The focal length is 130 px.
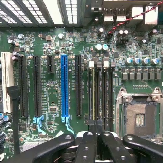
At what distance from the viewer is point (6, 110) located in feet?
0.627

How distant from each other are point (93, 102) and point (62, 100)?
0.048 metres

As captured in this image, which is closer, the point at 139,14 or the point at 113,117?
the point at 139,14

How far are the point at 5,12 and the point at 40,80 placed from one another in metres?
0.095

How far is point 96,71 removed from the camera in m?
0.200

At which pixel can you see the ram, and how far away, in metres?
(92,92), 0.204 metres

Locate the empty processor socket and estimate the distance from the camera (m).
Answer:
(139, 117), 0.207 m

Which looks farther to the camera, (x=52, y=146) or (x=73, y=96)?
(x=73, y=96)

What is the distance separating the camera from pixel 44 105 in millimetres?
206

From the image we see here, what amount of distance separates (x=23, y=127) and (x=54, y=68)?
0.102 metres

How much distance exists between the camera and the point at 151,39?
0.668ft

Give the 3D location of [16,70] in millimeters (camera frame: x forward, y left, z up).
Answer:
(203, 97, 17)

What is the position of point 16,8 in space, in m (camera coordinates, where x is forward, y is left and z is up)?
(0.147, 0.071, 0.079)

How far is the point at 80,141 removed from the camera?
3.92 inches

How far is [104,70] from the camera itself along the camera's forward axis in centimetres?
19.6

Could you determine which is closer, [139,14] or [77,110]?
[139,14]

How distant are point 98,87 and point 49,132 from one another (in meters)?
0.104

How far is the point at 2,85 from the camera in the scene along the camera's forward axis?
0.204 meters

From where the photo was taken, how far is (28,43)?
0.200 m
